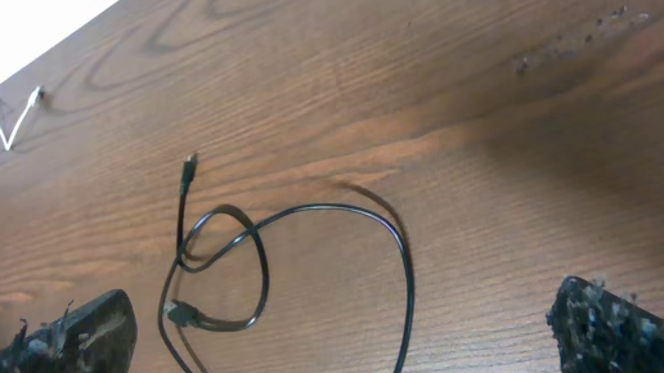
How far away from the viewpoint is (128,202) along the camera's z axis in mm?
434

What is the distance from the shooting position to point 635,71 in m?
0.253

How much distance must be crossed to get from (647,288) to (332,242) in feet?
0.643

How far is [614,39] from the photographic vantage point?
0.262 meters

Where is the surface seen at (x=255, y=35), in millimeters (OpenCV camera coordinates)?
(-75, -148, 406)

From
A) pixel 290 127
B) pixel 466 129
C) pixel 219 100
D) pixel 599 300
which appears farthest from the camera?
pixel 219 100

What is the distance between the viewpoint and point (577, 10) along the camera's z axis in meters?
0.276

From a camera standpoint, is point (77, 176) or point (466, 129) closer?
point (466, 129)

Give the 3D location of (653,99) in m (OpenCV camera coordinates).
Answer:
(0.191, -0.052, 0.245)

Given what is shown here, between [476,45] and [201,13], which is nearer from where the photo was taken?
[476,45]

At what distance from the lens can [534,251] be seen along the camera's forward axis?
0.842 ft

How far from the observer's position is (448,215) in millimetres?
285

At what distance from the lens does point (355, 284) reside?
0.997ft

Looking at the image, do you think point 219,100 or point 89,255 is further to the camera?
point 89,255

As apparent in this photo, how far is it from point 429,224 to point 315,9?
0.735ft

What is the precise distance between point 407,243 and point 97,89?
1.423 feet

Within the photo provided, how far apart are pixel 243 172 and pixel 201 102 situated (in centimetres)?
10.1

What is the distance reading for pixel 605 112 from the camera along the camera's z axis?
0.255 meters

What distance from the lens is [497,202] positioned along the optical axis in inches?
10.74

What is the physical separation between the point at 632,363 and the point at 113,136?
0.507 meters

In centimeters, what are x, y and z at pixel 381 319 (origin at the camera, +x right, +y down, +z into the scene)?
(3.4, 9.2, 29.0)

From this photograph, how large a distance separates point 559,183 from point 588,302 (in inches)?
7.89

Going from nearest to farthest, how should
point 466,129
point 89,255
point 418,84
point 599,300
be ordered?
point 599,300
point 466,129
point 418,84
point 89,255
